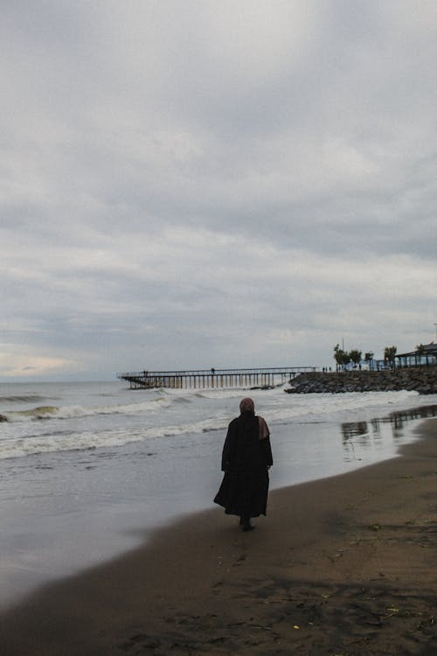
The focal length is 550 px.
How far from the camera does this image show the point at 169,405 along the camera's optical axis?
4122cm

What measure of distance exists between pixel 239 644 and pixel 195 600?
32.7 inches

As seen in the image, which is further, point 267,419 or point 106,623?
point 267,419

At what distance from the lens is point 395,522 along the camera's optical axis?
6215 mm

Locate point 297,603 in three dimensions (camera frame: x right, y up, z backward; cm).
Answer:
(59, -206, -410)

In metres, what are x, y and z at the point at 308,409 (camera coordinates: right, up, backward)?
(4.70, -4.24, -28.42)

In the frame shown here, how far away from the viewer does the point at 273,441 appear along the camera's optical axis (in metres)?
15.2

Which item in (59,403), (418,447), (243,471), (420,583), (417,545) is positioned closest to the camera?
(420,583)

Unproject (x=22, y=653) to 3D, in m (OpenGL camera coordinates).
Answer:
(-1.27, -2.11, -3.55)

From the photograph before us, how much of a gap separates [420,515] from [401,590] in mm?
2466

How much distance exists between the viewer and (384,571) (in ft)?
15.3

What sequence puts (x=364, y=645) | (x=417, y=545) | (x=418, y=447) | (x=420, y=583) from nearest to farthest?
(x=364, y=645) → (x=420, y=583) → (x=417, y=545) → (x=418, y=447)

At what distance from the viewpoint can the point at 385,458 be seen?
11227 mm

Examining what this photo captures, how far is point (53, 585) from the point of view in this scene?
15.5 ft

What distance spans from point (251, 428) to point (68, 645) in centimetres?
342

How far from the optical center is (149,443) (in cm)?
1557

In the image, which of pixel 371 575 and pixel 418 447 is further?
pixel 418 447

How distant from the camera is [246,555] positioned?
540 cm

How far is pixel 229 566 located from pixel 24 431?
57.2ft

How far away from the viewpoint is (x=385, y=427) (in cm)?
1819

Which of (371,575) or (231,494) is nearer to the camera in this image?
(371,575)

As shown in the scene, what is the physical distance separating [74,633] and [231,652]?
1.16 m

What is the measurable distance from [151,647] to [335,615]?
4.23 feet
